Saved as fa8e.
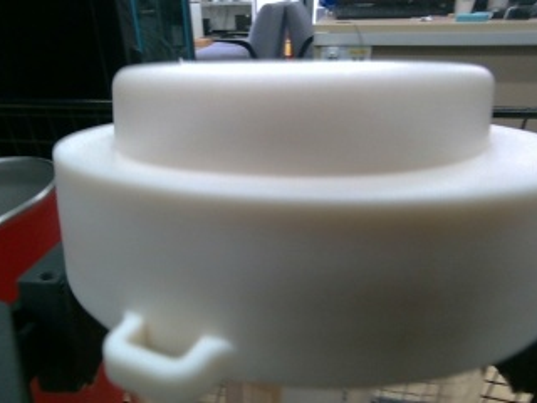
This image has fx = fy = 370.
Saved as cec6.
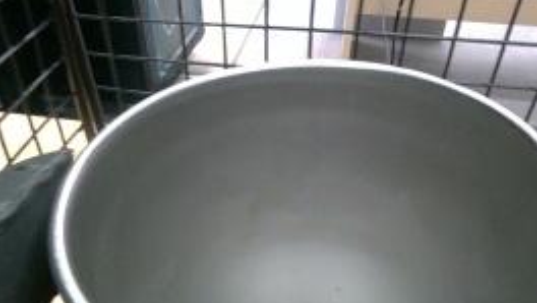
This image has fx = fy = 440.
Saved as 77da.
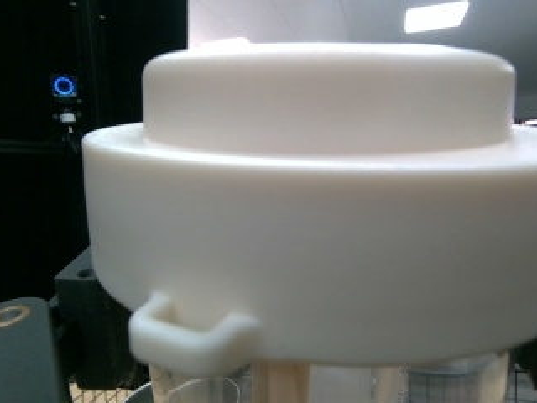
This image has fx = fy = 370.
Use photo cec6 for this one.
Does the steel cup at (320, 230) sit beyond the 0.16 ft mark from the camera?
Yes
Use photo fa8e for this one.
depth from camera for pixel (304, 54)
Looks like 10.8 ft.
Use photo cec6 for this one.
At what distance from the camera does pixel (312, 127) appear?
Roughly 0.3 ft from the viewpoint.
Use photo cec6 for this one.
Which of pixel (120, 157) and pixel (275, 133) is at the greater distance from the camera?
My answer is pixel (275, 133).
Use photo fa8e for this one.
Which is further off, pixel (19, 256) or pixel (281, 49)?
Pixel (281, 49).
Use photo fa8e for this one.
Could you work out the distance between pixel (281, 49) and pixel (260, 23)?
Around 1.1 ft, point to point.
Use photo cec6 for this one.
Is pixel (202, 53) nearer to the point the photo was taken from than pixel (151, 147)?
No
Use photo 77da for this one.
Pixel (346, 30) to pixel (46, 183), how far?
They're about 12.4 ft apart.
